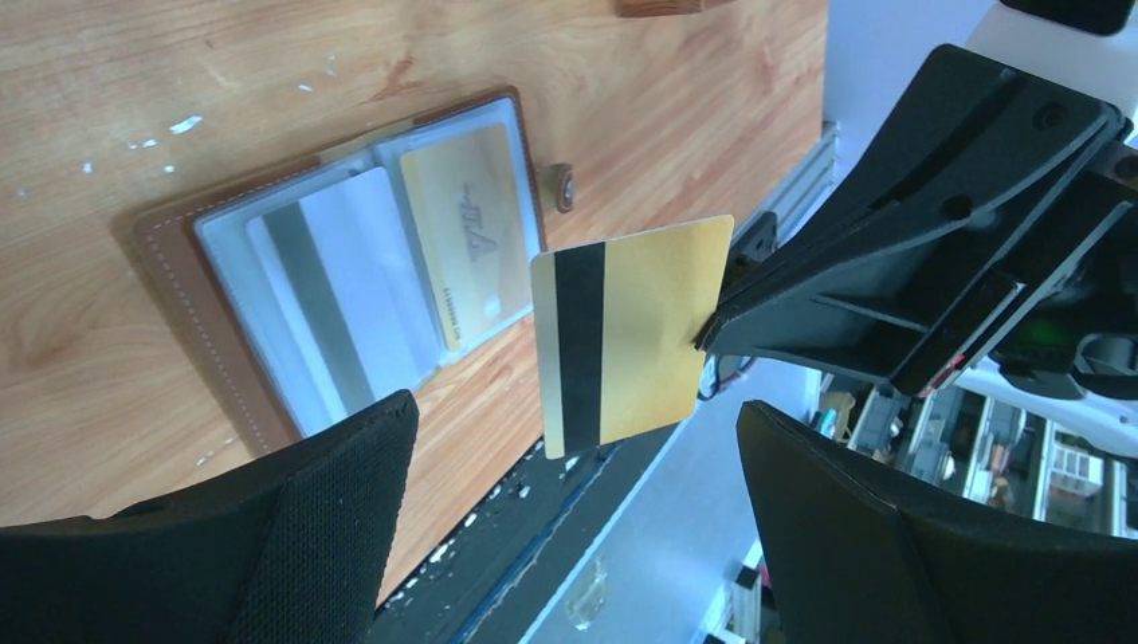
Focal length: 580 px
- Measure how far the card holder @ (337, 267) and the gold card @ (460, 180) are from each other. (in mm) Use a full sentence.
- Measured point to point, the card holder @ (337, 267) and the gold card @ (460, 180) are 62mm apart.
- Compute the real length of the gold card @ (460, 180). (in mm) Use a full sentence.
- Tip to tip, the gold card @ (460, 180) measures about 84mm.
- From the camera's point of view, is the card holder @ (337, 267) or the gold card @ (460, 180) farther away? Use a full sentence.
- Given the gold card @ (460, 180) and the card holder @ (337, 267), the farther one from the lens is the gold card.
